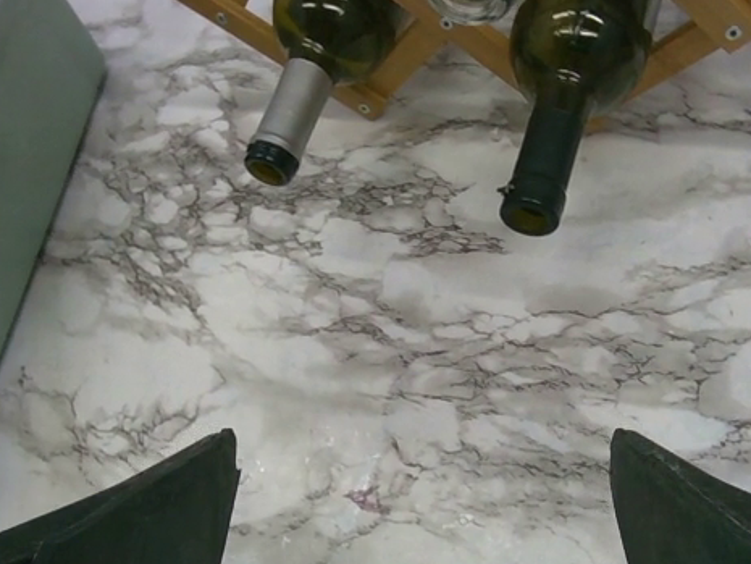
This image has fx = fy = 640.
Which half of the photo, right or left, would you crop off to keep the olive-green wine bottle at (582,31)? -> left
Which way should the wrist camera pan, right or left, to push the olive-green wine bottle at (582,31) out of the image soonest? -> left
